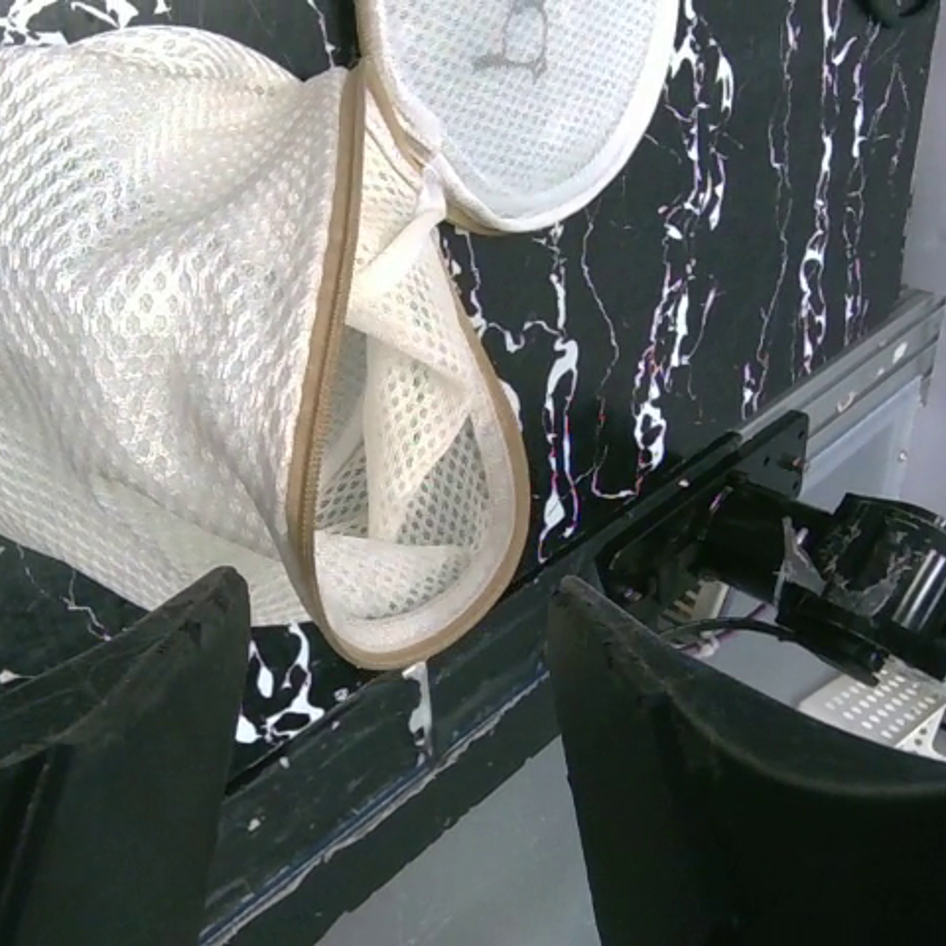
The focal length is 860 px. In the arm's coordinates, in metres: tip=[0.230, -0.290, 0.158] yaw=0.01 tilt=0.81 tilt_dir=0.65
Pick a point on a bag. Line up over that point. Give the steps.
Bag: at (200, 395)
Spot straight below the gripper: (324, 538)
Error right in the image ~ -0.009 m
Error up in the image ~ 0.024 m
Image right, in the arm's axes = (cos(yaw), sin(yaw)) = (cos(0.01), sin(0.01)) = (1.000, 0.010)
Image up, in the arm's axes = (-sin(yaw), cos(yaw)) = (-0.010, 1.000)
Move = error right * image right + error up * image up = -0.009 * (1.000, 0.010) + 0.024 * (-0.010, 1.000) = (-0.009, 0.024) m
Goal = tip + move = (0.230, -0.290) + (-0.009, 0.024) = (0.221, -0.266) m
Distance to move = sqrt((-0.009)**2 + 0.024**2) = 0.026 m
Already lined up (within 0.02 m)? 0.026 >= 0.02, so no
